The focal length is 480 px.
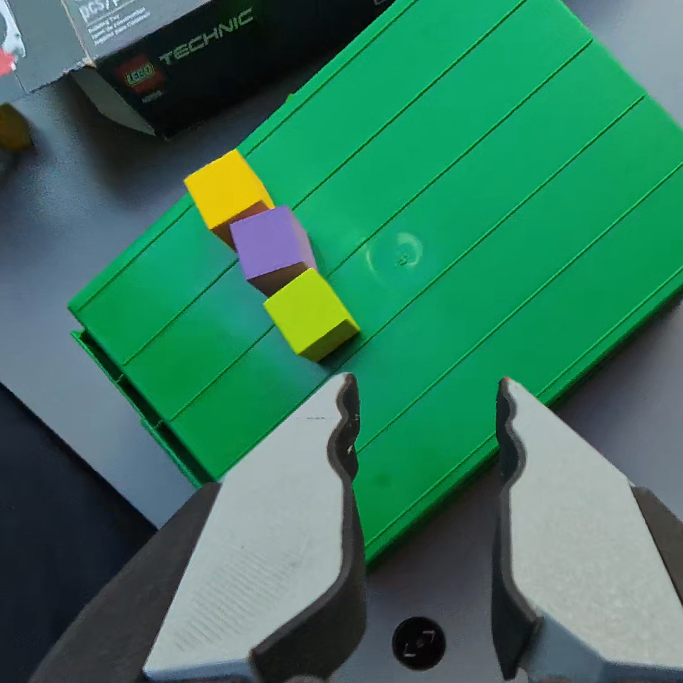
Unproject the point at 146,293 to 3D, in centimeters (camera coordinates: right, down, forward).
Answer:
(-8.7, -1.8, 25.3)

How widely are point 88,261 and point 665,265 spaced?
0.363 meters

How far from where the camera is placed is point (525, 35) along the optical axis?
23.6 cm

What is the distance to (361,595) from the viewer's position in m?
0.072

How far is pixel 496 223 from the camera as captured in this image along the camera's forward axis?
0.221 m

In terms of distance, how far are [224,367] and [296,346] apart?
50 millimetres

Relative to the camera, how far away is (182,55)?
33.7 centimetres

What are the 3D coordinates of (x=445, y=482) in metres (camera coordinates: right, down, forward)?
(0.047, 0.064, 0.204)

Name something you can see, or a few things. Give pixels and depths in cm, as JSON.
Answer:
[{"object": "orange-yellow cube", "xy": [225, 188], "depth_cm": 22.5}, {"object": "lime cube", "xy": [311, 313], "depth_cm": 20.5}, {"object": "purple cube", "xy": [267, 244], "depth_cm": 21.5}, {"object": "green ribbed lid", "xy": [507, 167], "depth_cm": 22.5}]

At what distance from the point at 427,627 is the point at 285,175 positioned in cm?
27.3

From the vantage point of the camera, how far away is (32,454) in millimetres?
329

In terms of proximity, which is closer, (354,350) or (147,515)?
(354,350)

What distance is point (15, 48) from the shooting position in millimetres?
331

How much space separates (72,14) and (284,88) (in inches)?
4.57

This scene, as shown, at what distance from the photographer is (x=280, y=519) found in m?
0.084

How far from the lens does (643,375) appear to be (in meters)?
0.285
